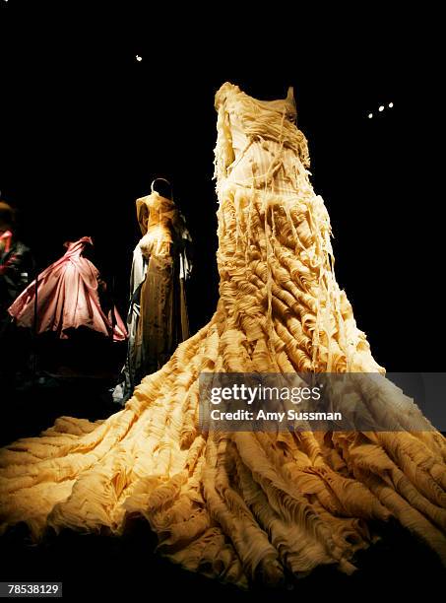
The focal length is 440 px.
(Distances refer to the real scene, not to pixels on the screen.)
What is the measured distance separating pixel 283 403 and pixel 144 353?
1.58 metres

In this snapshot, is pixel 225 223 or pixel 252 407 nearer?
pixel 252 407

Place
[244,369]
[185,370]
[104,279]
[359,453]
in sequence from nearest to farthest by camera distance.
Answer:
[359,453] → [244,369] → [185,370] → [104,279]

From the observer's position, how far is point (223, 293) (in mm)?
1791

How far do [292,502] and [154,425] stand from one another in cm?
70

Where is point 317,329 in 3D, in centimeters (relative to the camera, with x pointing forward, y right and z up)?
(156, 33, -10)

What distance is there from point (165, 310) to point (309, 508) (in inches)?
79.4

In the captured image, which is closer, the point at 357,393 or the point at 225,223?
the point at 357,393

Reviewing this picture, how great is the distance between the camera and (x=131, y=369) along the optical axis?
9.49 ft

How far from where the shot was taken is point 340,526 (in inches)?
42.9

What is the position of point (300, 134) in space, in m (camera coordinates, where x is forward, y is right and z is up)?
(1.96, 0.34, 0.74)

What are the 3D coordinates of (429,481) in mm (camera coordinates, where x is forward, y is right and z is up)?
(1098, 514, -447)

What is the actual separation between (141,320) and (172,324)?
0.70 feet

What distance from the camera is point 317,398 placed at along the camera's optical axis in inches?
57.7

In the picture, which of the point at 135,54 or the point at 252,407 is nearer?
the point at 252,407

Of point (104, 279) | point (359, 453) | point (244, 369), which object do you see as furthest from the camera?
point (104, 279)

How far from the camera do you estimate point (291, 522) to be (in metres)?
1.07

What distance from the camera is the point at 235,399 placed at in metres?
1.44

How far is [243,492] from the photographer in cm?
121

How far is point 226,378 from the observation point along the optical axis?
150cm

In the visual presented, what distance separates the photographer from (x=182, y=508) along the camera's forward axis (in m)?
1.22

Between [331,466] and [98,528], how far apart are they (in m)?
0.68

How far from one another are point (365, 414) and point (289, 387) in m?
0.26
